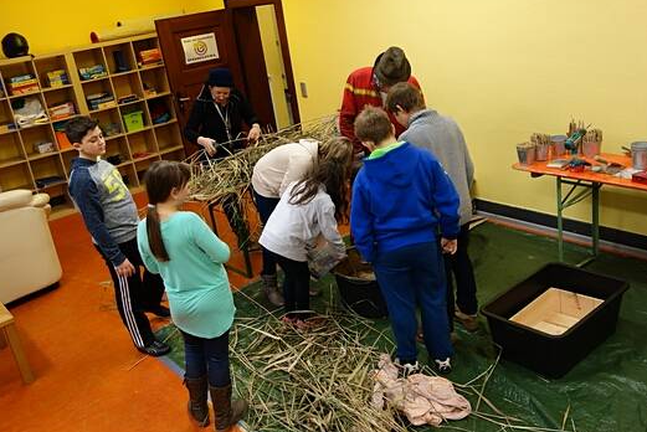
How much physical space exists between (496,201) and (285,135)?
5.94 ft

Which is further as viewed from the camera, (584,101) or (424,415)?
(584,101)

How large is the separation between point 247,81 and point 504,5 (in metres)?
3.74

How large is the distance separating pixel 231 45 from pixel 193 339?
4976 millimetres

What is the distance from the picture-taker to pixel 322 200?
3070mm

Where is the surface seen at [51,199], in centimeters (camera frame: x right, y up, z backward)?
(-320, 20, -694)

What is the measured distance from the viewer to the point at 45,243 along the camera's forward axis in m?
4.65

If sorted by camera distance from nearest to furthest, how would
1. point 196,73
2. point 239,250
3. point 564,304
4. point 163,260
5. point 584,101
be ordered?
1. point 163,260
2. point 564,304
3. point 584,101
4. point 239,250
5. point 196,73

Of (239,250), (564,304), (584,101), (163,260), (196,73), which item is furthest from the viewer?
(196,73)

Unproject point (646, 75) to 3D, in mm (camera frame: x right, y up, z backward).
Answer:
(1969, 860, -3556)

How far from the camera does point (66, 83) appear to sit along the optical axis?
6700 millimetres

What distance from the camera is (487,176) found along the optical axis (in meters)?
4.81

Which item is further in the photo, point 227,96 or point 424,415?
point 227,96

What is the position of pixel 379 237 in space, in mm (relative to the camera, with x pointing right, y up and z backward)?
(253, -98, -2652)

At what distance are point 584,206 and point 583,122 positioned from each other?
62 centimetres

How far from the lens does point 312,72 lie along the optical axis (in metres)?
6.32

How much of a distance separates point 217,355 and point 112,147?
17.5 feet

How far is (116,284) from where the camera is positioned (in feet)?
11.4

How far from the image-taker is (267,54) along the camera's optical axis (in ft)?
26.2

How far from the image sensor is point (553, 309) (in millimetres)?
3309

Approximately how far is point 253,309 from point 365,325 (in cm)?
85

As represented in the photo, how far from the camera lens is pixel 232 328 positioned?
12.1ft

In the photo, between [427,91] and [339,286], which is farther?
[427,91]
